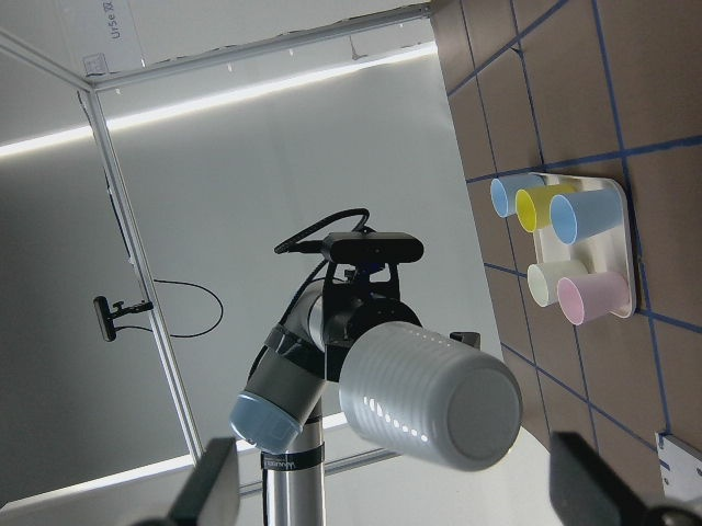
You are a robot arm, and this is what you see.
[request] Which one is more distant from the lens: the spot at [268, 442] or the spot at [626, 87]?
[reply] The spot at [626, 87] is further.
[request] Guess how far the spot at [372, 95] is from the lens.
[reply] About 85.0 inches from the camera.
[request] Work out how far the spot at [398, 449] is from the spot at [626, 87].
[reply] The distance is about 24.0 inches.
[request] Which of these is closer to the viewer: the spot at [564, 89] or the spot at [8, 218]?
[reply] Looks like the spot at [564, 89].
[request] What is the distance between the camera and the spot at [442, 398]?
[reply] It's about 10.5 inches away.
